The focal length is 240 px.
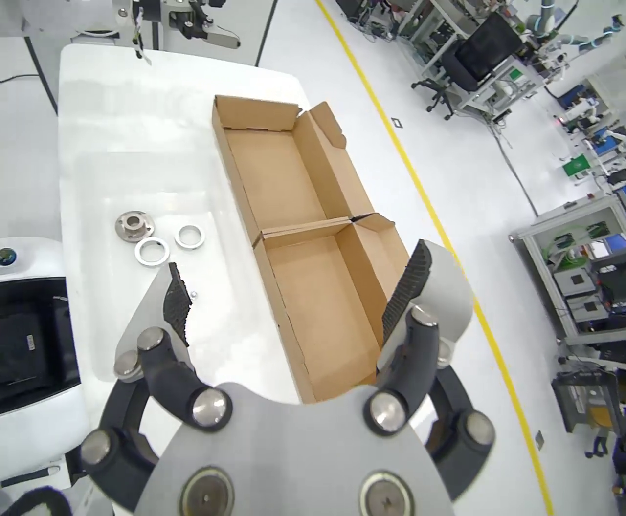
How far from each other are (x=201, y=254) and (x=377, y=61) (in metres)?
3.439

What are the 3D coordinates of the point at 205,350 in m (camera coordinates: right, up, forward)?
(-0.153, -0.158, 0.374)

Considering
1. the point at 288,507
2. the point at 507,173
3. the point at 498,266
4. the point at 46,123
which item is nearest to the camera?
the point at 288,507

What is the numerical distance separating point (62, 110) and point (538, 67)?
5.212 meters

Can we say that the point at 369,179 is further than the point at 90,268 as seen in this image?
Yes

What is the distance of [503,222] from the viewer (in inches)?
99.83

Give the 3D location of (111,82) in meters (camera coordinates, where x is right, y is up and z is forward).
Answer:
(-0.398, 0.360, 0.467)

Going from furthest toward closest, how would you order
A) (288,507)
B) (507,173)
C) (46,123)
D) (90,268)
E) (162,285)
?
(507,173) > (46,123) > (90,268) > (162,285) > (288,507)

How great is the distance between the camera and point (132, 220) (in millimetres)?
382

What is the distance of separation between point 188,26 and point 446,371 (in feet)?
1.520

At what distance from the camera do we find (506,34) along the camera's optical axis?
2.197m

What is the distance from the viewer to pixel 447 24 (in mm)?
3203

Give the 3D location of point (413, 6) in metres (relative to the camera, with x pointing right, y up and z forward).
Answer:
(1.629, 3.511, 3.008)

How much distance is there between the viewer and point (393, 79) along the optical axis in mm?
2691

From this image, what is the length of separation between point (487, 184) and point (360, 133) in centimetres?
186.9

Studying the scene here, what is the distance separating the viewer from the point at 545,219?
7.316 ft

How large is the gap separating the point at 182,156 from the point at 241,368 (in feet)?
1.382

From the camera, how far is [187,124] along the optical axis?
1.641ft

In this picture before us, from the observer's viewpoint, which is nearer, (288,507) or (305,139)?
(288,507)

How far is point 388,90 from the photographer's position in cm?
254.4

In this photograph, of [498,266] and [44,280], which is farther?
[498,266]

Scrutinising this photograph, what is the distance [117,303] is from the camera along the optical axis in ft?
1.143

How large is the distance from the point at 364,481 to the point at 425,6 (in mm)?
5186
